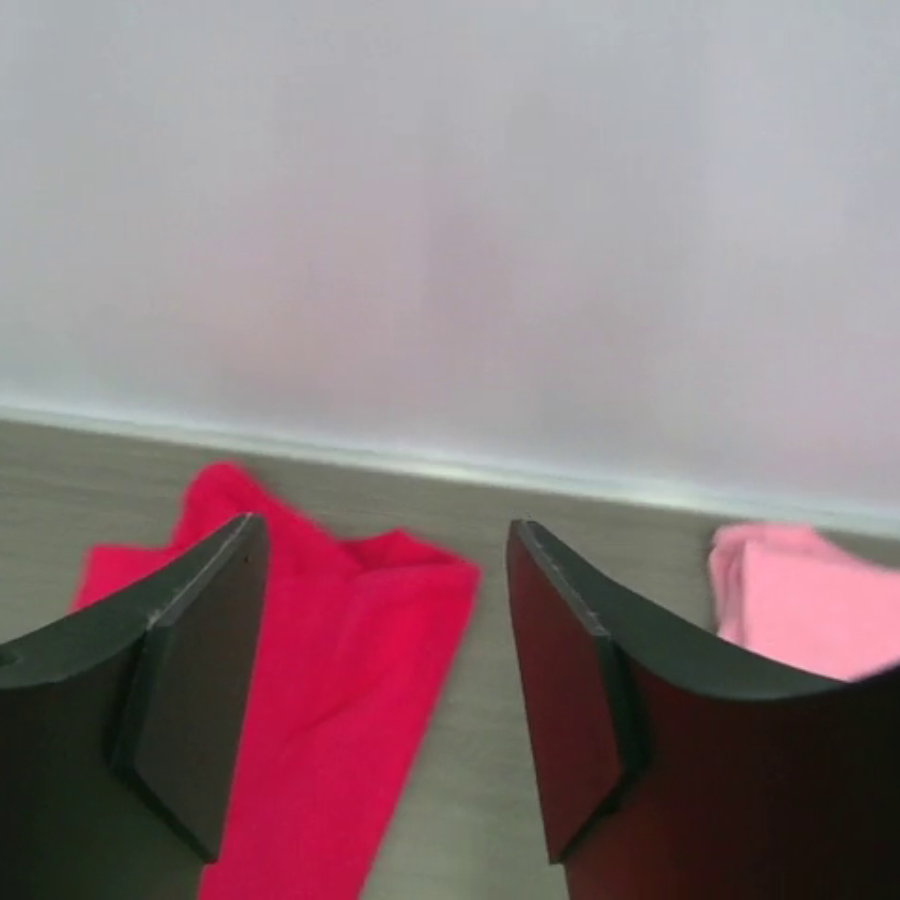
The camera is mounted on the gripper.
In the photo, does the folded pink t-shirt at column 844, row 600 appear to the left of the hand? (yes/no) no
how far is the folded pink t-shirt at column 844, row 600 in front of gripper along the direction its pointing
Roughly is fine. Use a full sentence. In the gripper's forward direction, the gap from the tips to the folded pink t-shirt at column 844, row 600 measures 12 cm.
